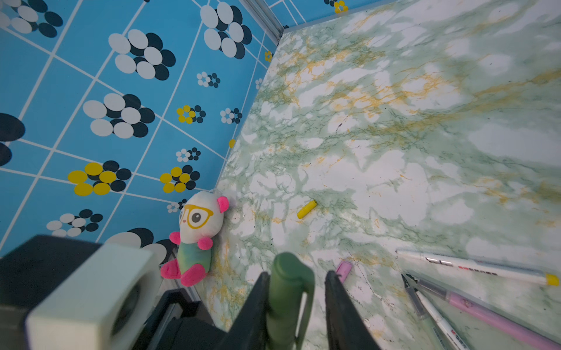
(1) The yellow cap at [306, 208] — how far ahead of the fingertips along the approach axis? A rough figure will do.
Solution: 22 centimetres
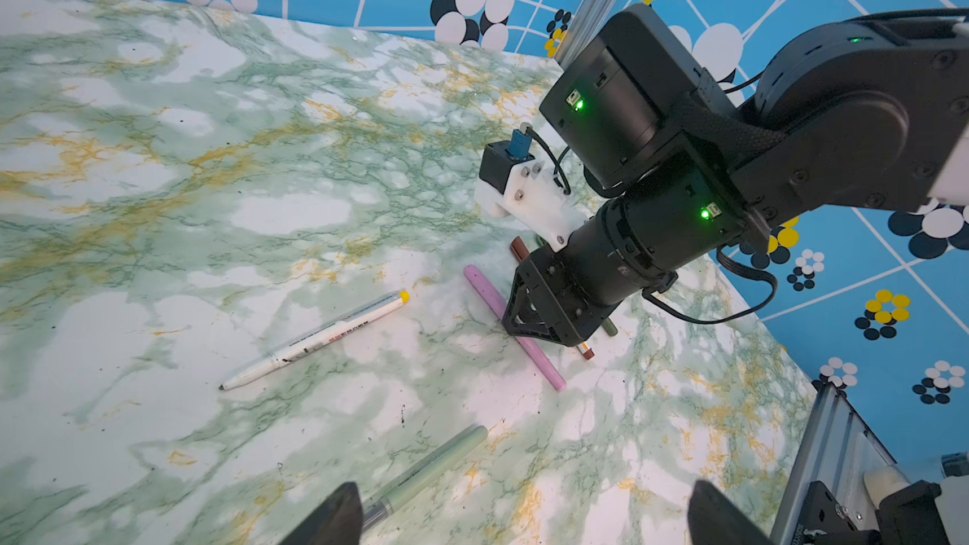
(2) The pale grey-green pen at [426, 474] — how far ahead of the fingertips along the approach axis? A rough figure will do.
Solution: 11 centimetres
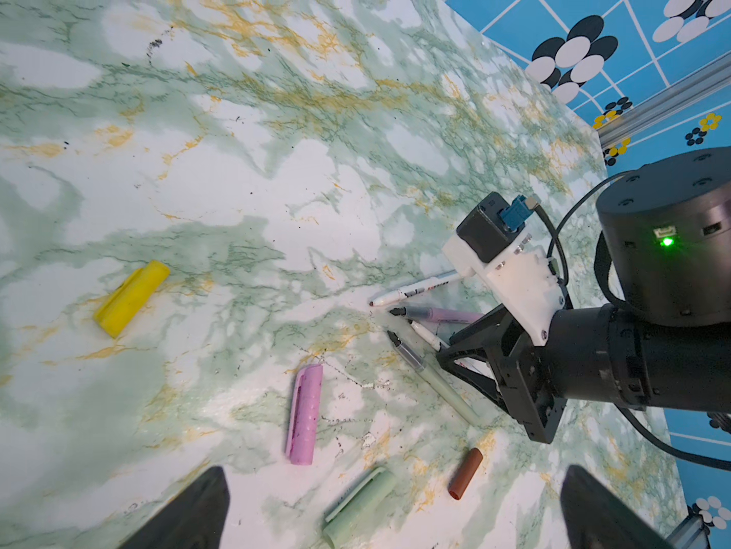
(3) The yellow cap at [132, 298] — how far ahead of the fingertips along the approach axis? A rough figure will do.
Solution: 10 centimetres
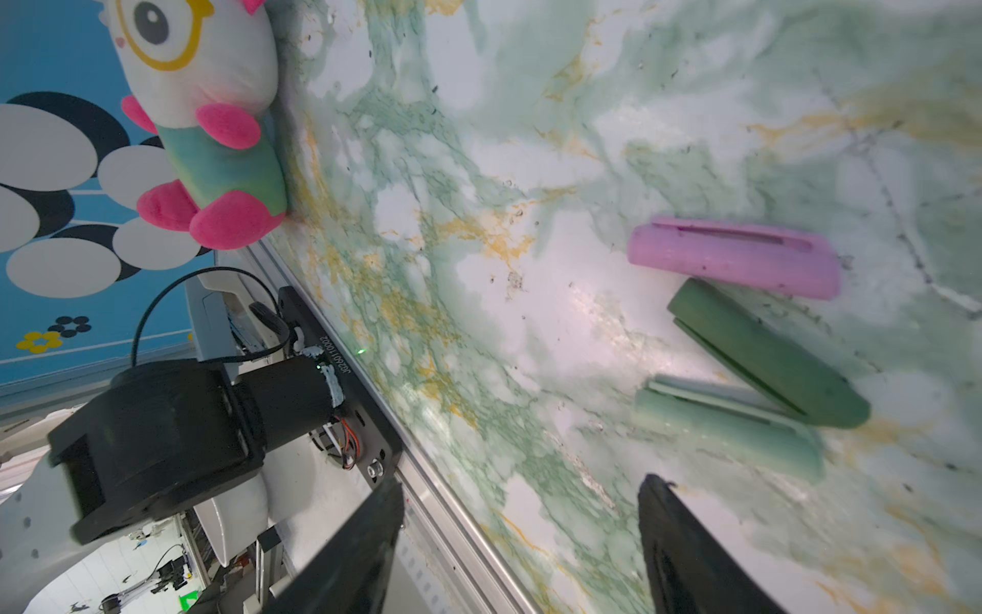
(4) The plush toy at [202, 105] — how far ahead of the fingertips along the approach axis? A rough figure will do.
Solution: 19 centimetres
